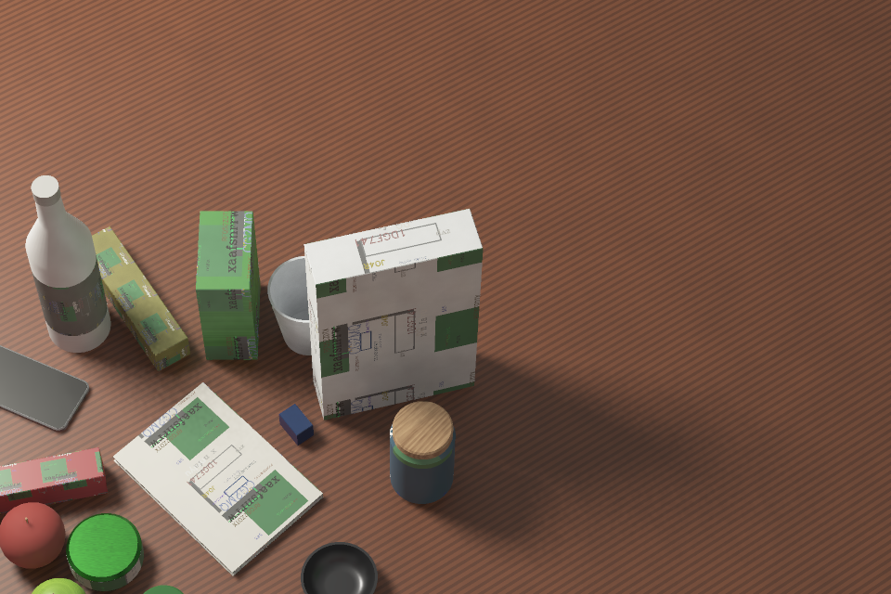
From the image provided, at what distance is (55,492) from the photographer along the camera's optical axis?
8.089 ft

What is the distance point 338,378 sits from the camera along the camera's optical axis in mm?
2474

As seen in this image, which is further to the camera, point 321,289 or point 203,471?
point 203,471

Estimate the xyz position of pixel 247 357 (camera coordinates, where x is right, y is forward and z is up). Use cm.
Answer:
(-23.9, 258.8, -7.3)

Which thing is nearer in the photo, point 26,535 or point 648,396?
point 26,535

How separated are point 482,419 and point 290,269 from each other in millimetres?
290

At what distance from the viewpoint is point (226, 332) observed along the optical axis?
2.54 meters

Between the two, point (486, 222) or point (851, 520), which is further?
point (486, 222)

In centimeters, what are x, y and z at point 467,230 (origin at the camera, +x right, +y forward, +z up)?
(2.4, 232.8, 7.2)

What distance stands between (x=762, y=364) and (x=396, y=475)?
1.572 ft

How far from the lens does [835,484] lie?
8.273ft

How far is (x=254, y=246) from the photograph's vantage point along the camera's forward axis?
2.54 m

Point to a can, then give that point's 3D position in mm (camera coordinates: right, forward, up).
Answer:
(105, 551), at (-383, 2421, -287)

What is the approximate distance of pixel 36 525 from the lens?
2.40m

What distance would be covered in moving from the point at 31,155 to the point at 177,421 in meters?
0.44

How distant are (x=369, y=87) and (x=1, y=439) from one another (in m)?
0.67

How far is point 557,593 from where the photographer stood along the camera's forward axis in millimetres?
2443

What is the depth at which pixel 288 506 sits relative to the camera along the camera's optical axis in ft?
8.14
